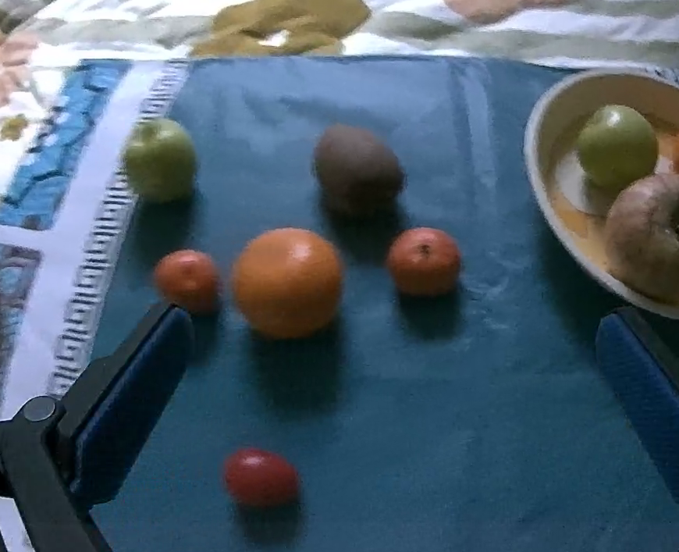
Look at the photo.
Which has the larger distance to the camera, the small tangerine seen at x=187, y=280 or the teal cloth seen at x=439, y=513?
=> the small tangerine
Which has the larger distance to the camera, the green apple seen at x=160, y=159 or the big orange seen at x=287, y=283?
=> the green apple
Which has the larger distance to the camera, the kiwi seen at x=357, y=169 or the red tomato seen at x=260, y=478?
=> the kiwi
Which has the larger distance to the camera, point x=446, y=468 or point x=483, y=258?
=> point x=483, y=258
